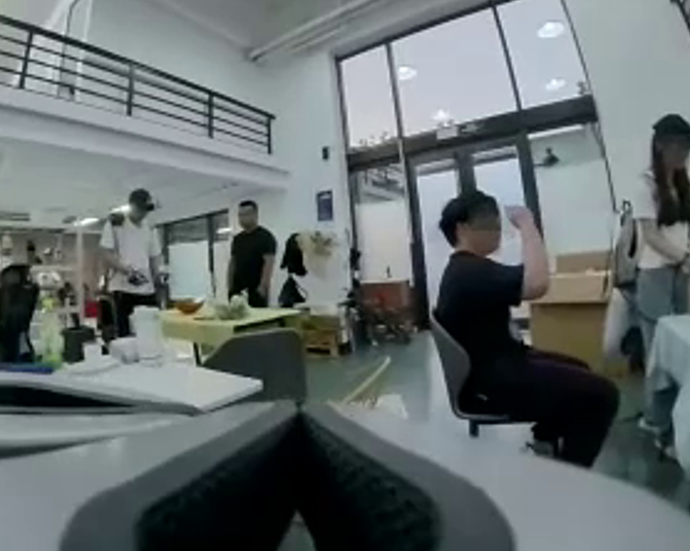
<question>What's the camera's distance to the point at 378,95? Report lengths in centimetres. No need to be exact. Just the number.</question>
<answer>517</answer>
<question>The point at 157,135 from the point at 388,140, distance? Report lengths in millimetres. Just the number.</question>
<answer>3144</answer>
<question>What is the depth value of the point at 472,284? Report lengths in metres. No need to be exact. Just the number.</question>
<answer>1.40</answer>
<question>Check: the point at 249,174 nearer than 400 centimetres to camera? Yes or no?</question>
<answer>no</answer>
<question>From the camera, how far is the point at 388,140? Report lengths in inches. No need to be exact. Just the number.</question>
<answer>202</answer>
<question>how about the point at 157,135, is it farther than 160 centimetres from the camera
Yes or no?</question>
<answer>yes</answer>
